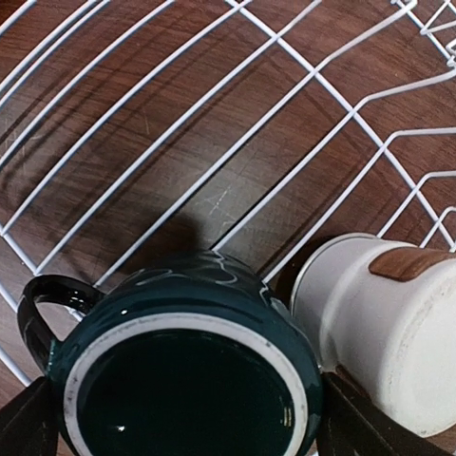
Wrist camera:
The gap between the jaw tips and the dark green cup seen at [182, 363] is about 0.025 m.
